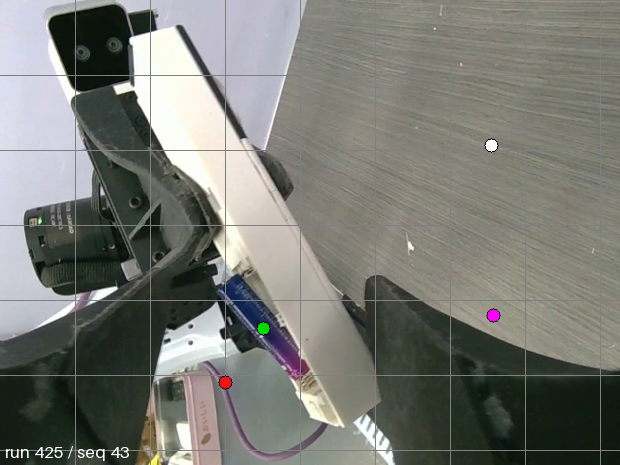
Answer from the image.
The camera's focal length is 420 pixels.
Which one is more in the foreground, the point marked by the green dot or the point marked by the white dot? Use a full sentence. When the point marked by the green dot and the point marked by the white dot are compared by distance to the camera, the closer is the point marked by the green dot.
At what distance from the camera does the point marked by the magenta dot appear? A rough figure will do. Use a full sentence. Looking through the camera, the point marked by the magenta dot is about 15 inches away.
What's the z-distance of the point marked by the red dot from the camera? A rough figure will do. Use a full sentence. The point marked by the red dot lies at roughly 30 inches from the camera.
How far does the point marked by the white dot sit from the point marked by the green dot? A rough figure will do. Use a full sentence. The straight-line distance between the point marked by the green dot and the point marked by the white dot is 13 inches.
